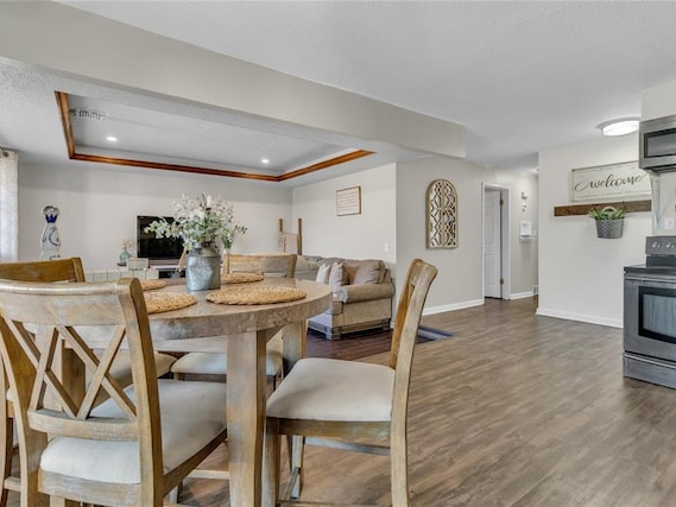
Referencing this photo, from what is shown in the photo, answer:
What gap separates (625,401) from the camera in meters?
2.49

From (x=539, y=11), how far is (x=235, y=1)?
5.73ft

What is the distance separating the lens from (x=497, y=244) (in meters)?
6.66

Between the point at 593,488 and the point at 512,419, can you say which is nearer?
the point at 593,488

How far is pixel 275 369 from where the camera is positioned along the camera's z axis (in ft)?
5.53

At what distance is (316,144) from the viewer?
16.1 ft

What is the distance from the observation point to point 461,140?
161 inches

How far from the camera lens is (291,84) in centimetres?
285

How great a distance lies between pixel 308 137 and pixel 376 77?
32.4 inches

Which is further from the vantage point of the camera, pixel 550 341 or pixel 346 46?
pixel 550 341

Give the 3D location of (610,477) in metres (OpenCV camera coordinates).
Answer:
(1.30, 1.07, 1.69)

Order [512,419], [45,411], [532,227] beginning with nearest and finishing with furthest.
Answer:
[45,411] → [512,419] → [532,227]

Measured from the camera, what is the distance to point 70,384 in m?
1.19

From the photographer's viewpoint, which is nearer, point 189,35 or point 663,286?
point 189,35

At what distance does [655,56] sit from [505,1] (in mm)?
1490

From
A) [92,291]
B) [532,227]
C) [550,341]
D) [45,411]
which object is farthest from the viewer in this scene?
[532,227]

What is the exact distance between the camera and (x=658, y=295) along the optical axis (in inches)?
109

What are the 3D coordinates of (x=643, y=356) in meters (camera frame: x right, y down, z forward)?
(2.46, 0.83, 2.84)

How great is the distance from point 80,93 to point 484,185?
5674 mm

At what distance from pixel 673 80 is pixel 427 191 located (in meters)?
2.82

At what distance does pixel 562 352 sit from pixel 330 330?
2441mm

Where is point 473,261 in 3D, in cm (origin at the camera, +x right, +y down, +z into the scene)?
(228, 14, 594)

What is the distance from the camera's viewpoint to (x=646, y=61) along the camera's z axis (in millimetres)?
2633
